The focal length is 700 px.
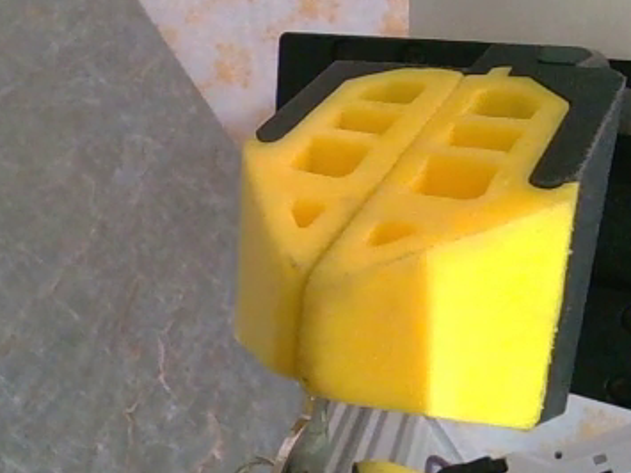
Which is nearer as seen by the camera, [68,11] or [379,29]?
[68,11]

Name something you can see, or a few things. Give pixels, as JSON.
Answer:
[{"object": "key", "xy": [304, 434]}]

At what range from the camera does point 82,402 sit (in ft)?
1.326

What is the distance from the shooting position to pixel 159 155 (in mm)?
622

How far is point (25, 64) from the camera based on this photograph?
526mm

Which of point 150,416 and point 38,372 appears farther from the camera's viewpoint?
point 150,416

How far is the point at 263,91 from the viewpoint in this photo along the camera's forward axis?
79.3 cm

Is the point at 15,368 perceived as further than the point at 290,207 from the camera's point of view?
Yes

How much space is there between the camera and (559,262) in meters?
0.088

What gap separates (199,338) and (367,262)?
0.469m

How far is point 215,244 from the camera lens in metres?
0.627

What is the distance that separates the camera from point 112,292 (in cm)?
47.7

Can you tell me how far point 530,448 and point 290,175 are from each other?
46.0 centimetres

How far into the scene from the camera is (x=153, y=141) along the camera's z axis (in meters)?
0.629

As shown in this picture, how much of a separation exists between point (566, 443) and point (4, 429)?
0.361 meters

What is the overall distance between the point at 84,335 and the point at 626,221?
36.5 cm

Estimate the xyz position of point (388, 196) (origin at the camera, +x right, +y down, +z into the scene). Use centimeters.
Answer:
(0.9, -0.5, 9.1)

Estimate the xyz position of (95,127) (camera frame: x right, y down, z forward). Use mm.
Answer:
(-181, -89, 563)
